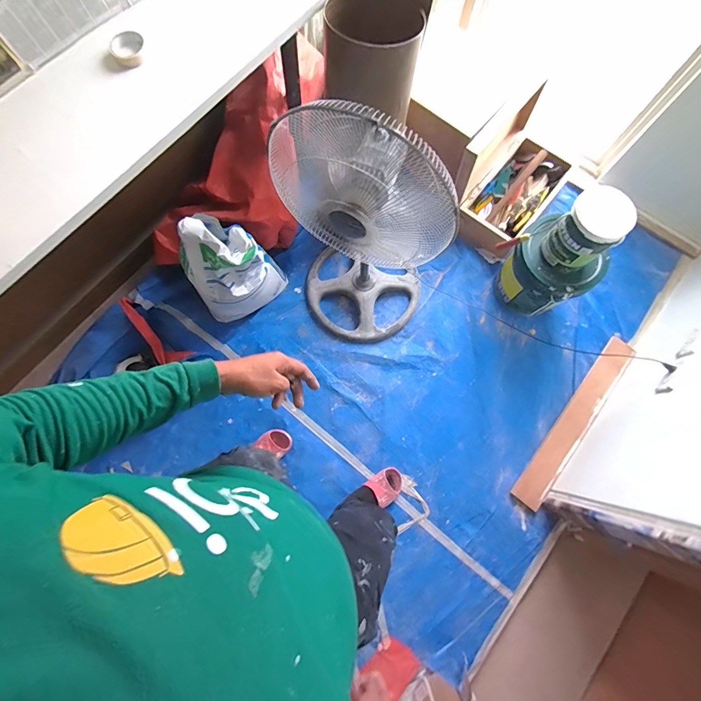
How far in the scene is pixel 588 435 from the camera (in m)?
1.38

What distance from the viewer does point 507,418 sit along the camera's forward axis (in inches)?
57.88

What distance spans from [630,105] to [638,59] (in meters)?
0.16

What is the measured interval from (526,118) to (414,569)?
185.8 cm

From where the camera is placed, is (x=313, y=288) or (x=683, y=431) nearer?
(x=683, y=431)

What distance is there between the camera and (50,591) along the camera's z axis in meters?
0.16

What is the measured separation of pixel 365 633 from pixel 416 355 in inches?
41.72

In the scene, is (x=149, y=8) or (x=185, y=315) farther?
(x=185, y=315)

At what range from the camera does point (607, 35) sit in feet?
4.82

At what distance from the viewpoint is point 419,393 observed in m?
1.49

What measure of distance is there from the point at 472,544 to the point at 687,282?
4.522 ft

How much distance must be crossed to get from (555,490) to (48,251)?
1701mm

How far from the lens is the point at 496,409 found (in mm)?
1476

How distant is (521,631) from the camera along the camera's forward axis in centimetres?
148.7

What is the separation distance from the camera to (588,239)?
1107 millimetres

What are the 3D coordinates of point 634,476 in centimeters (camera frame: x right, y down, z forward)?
(89.7, 39.8, 115.5)

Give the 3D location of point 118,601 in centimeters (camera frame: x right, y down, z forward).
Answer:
(-11.0, 11.9, 17.3)

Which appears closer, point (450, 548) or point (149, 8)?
point (149, 8)

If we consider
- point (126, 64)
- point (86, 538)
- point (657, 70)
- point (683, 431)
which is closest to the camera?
point (86, 538)

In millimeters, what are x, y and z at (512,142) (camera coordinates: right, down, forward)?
(707, -908, 1592)

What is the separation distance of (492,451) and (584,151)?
1.41 metres

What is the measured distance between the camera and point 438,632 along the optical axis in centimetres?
128.2

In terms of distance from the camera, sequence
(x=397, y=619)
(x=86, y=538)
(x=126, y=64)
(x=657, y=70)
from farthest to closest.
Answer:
(x=657, y=70), (x=397, y=619), (x=126, y=64), (x=86, y=538)
